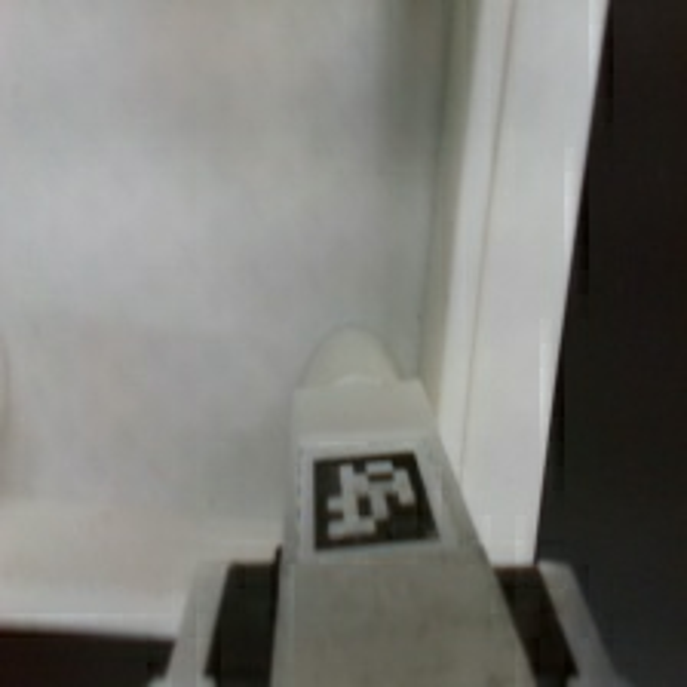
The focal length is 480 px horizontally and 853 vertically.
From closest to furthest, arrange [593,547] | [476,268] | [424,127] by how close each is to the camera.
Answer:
[476,268] → [424,127] → [593,547]

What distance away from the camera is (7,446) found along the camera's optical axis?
14.3 cm

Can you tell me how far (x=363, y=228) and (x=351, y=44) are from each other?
0.093ft

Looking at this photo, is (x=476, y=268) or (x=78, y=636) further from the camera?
(x=78, y=636)

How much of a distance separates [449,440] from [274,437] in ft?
0.178

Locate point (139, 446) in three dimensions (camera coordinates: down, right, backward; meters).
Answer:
(0.018, -0.063, -0.146)

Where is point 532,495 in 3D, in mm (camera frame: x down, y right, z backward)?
(23, 48, -126)

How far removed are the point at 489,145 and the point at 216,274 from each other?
77mm

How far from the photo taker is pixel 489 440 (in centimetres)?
12.3

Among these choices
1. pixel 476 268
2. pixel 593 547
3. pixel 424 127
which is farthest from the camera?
pixel 593 547

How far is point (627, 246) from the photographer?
0.478ft

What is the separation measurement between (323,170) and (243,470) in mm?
57

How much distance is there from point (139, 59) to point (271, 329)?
0.176ft

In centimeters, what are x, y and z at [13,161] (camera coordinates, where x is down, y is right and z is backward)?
(-2.7, -9.1, -13.1)

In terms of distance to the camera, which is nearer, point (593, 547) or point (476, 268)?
point (476, 268)

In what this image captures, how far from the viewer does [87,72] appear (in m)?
0.129

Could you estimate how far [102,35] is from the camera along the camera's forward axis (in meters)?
0.128

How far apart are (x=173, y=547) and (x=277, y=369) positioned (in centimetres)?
4.0

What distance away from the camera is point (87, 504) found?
0.145m

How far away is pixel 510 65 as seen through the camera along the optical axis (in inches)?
4.30

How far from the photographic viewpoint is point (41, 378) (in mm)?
141

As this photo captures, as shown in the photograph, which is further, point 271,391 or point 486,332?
point 271,391

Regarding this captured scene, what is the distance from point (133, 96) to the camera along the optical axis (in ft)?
0.429
